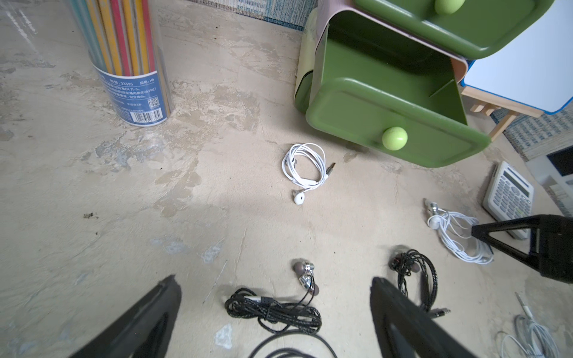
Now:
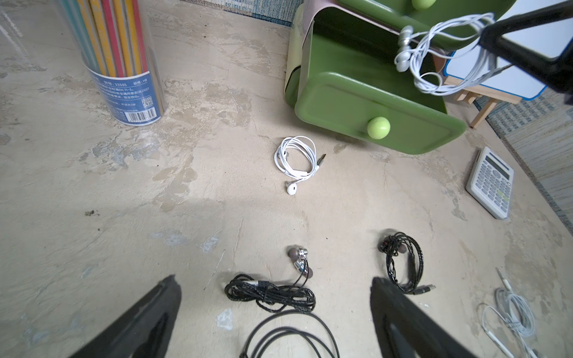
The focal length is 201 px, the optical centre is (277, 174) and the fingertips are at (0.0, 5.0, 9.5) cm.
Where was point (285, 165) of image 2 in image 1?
[292, 173]
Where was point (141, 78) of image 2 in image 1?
[148, 78]
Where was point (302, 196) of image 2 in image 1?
[310, 206]
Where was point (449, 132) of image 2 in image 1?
[472, 145]
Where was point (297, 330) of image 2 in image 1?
[300, 352]
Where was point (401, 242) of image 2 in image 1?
[414, 260]
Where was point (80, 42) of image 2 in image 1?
[87, 39]
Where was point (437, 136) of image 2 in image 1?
[458, 150]
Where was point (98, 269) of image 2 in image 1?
[93, 276]
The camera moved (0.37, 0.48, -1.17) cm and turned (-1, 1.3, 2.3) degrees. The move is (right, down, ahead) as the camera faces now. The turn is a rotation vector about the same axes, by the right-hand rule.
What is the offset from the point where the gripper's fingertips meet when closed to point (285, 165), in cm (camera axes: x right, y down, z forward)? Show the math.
Same point in image 1: (292, 173)
Lens distortion: small
Corrected for the turn = (292, 173) rotated by (1, -1.3, -2.3) degrees = (287, 169)
Shift in y = 169 - 165 = 4 px, too small to triangulate
Depth by eye ≈ 28.0 cm
Right of the camera ≈ 1.0 cm
Down from the camera ≈ -1.1 cm
Offset = (right, down, depth) - fingertips = (1.0, -1.1, 28.0) - (0.0, 5.0, 9.5) = (1.0, -6.1, 18.5) cm
Between the fingers? no
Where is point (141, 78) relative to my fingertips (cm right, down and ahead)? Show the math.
Same point in image 1: (148, 78)
Lens distortion: small
Corrected for the turn = (148, 78) rotated by (1, -1.3, -2.3) degrees = (136, 78)
Shift in x = 136 - 141 = -5 px, too small to triangulate
Depth by eye ≈ 21.2 cm
Right of the camera ≈ -14.4 cm
Down from the camera ≈ -9.5 cm
Offset = (right, down, depth) - fingertips = (-14.4, -9.5, 21.2) - (0.0, 5.0, 9.5) = (-14.4, -14.5, 11.7) cm
Between the fingers? no
